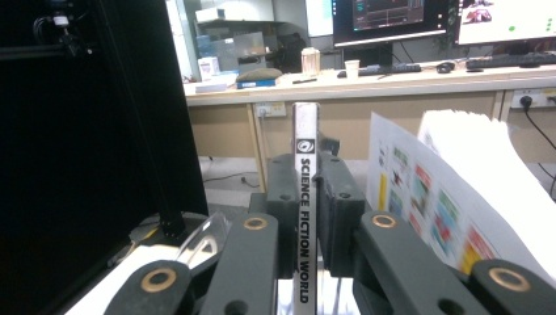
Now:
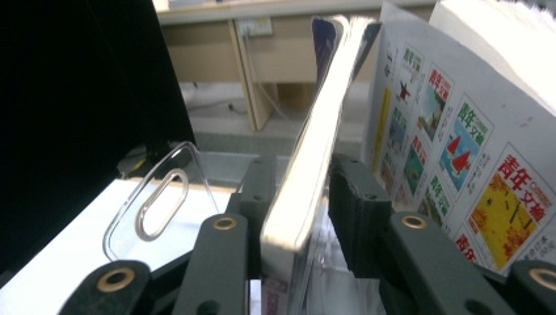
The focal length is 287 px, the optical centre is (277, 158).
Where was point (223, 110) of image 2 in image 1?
[236, 183]
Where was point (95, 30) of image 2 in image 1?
[130, 110]
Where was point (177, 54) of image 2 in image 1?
[199, 131]
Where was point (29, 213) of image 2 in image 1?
[36, 280]
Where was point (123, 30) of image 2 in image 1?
[155, 111]
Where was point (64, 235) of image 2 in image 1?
[87, 301]
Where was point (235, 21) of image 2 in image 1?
[253, 104]
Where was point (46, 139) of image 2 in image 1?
[69, 206]
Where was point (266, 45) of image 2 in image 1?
[280, 125]
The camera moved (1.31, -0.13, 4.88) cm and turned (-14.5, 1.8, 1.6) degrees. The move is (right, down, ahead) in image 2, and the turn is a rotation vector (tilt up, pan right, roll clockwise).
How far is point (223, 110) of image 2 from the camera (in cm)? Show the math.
Match in image 1: (236, 183)
Lens distortion: small
Corrected for the turn = (236, 183) rotated by (14.5, -1.8, -1.6) degrees = (226, 111)
Disparity in x = 226 - 223 = 3 px, too small to triangulate
Depth ≈ 212.8 cm
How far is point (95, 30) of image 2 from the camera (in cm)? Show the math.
Match in image 1: (130, 110)
Lens distortion: small
Corrected for the turn = (130, 110) rotated by (14.5, -1.8, -1.6) degrees = (104, 33)
Disparity in x = 104 - 95 = 9 px, too small to triangulate
Depth ≈ 118.8 cm
